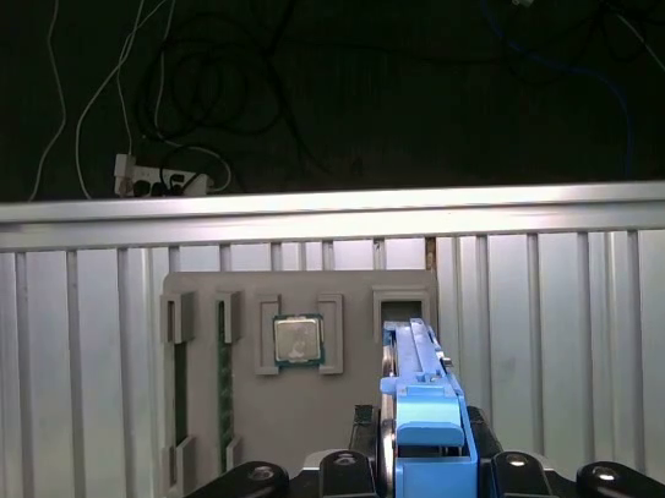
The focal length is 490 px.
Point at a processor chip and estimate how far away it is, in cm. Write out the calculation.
Location: (298, 333)
Endpoints: (298, 316), (298, 365)
Span in the image = 365 - 316 = 49 px
Actual span ≈ 3.6 cm
Depth = focal length × actual span / span in the image = 490 × 3.6 / 49 = 36.0 cm
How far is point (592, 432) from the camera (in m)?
0.380
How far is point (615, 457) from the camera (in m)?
0.380
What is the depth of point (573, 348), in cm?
38.0
